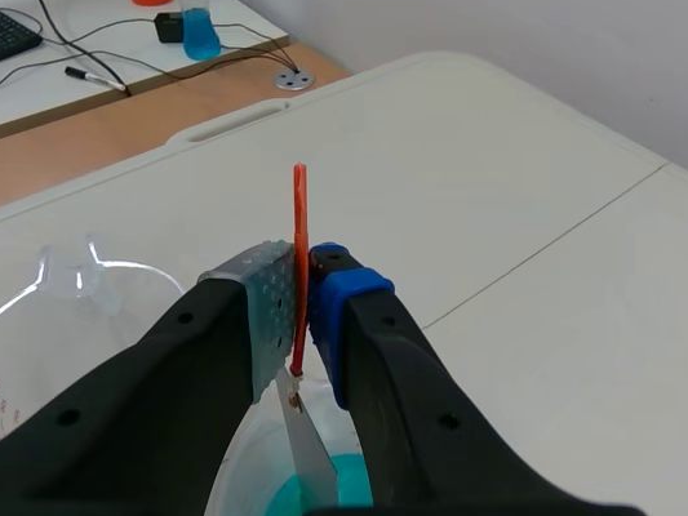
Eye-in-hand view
Query: Is a white desk in the frame?
Result: yes
Query: At which pixel can you see a bottle, and how far away, in millimeters?
Result: (198, 16), 900 millimetres
Query: Checking: how far is the surface at (643, 370) from the surface at (125, 74)? Use millimeters. Reply in plain English.
Result: It's about 915 millimetres.
